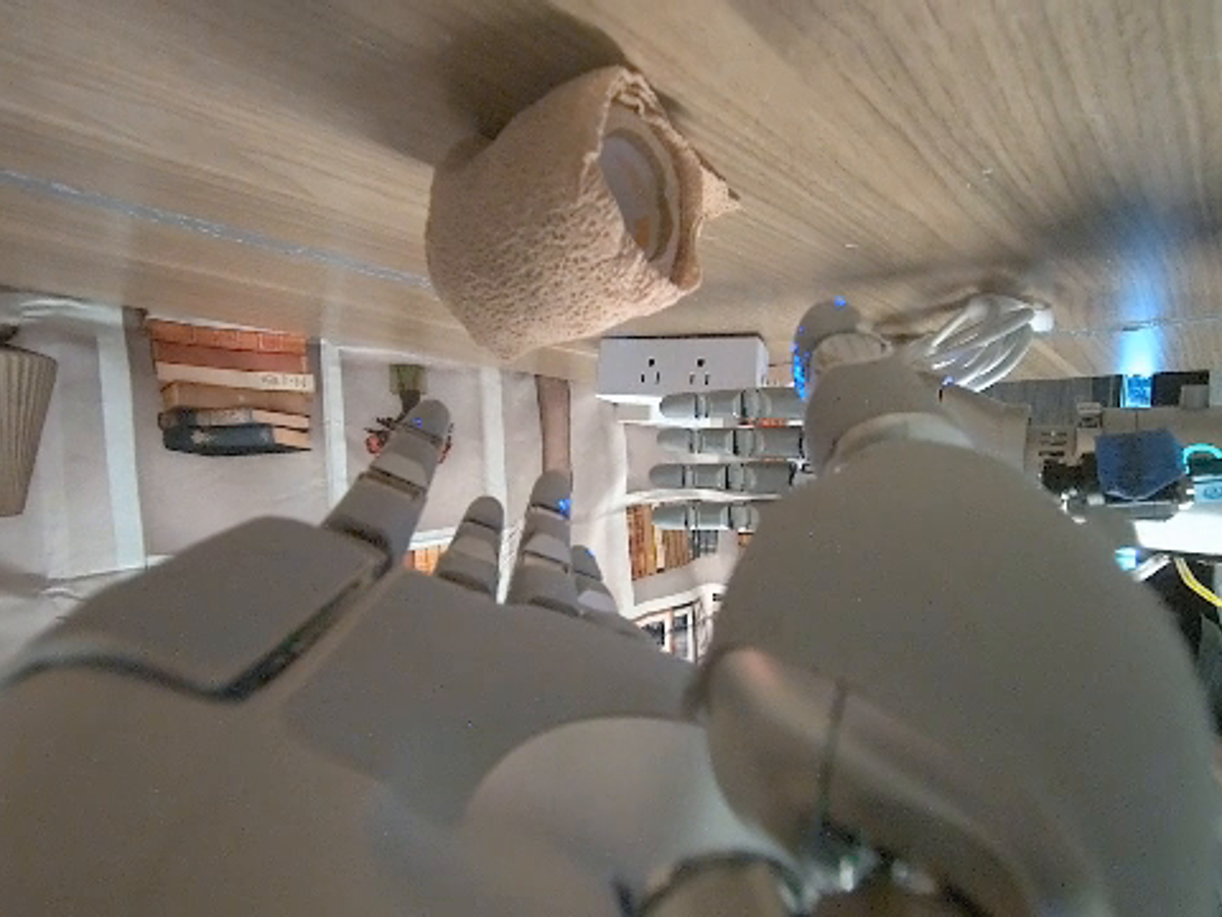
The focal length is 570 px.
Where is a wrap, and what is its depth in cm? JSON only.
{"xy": [558, 233], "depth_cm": 14.7}
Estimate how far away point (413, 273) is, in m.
0.344
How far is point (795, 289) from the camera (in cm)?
33.9
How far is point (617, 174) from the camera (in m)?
0.165
